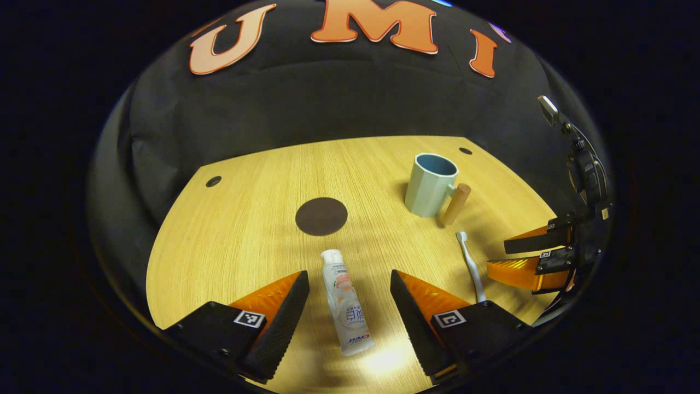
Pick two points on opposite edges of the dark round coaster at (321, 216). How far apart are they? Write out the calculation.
Real size ~ 8.8 cm
Edge pixels: (295, 216), (347, 216)
Size in the image = 347 - 295 = 52 px
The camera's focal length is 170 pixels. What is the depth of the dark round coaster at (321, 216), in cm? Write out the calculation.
Depth = focal length * real size / size in the image = 170 * 8.8 / 52 = 28.8 cm
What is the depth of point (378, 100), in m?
0.47
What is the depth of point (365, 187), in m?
0.34
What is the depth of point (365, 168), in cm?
39.5
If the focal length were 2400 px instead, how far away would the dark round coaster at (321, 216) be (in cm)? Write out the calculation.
Depth = focal length * real size / size in the image = 2400 * 8.8 / 52 = 406.2 cm
